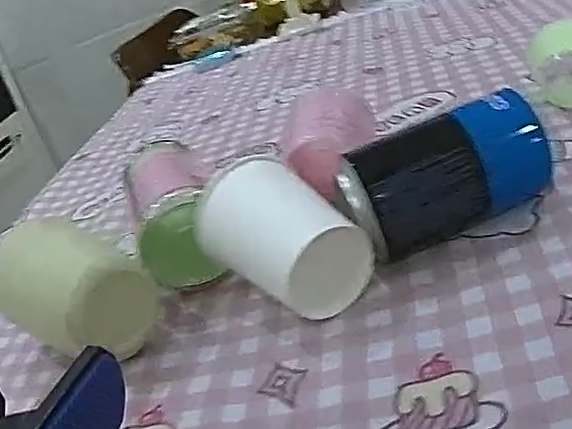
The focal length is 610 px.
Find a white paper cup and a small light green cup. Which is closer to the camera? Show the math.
White paper cup: at (264, 222), depth ≈ 31.4 cm
Small light green cup: at (563, 50), depth ≈ 42.5 cm
Compare the depths: 31.4 < 42.5
Closer to the camera: white paper cup
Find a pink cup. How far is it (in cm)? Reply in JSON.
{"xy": [329, 121], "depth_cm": 41.7}
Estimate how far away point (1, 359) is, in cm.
36.2
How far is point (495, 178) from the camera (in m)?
0.319
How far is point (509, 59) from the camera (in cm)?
58.5
